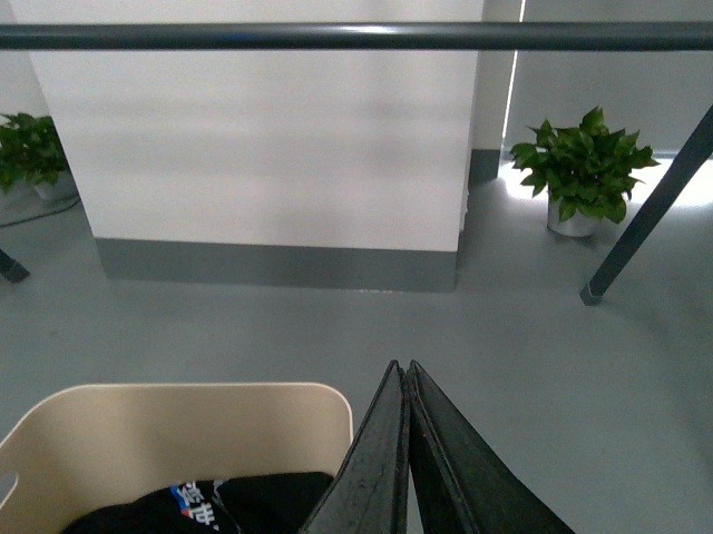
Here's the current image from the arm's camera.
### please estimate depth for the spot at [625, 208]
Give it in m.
The spot at [625, 208] sits about 1.184 meters away.

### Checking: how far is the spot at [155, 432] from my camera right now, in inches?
Roughly 21.7 inches from the viewpoint.

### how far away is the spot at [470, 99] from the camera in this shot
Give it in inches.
About 32.8 inches.

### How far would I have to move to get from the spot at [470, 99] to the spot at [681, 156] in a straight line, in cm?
That's roughly 36.0 centimeters.

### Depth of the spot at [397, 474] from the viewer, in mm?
66 millimeters from the camera.

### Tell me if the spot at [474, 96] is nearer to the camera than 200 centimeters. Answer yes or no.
Yes.

